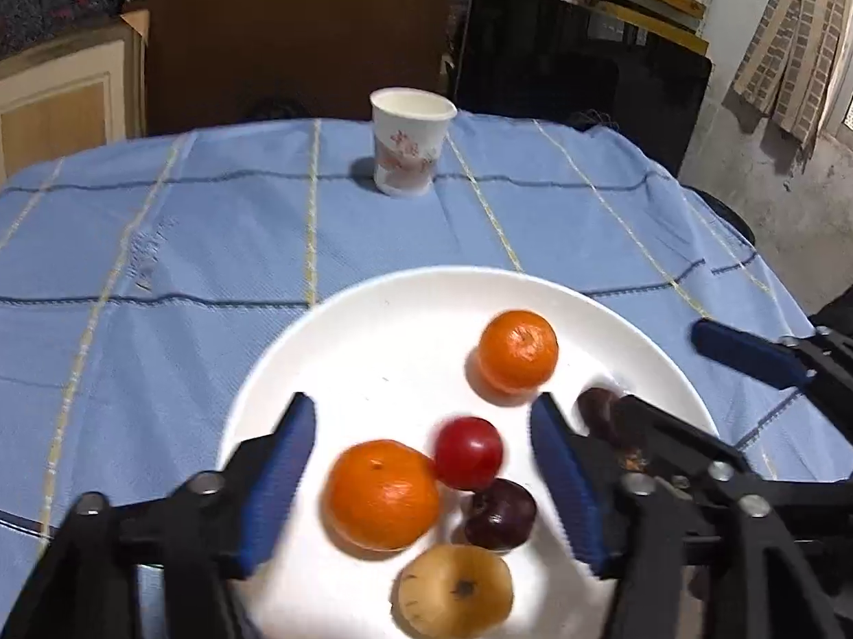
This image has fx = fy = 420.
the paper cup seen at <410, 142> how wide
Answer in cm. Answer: 6.1 centimeters
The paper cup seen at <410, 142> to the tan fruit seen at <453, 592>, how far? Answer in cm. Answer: Roughly 31.4 centimeters in a straight line.
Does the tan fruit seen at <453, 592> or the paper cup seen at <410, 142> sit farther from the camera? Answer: I'd go with the paper cup.
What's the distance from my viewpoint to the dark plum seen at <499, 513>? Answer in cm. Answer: It's about 15.3 centimeters away.
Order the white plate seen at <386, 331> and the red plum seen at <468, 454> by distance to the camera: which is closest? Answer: The red plum is the nearer one.
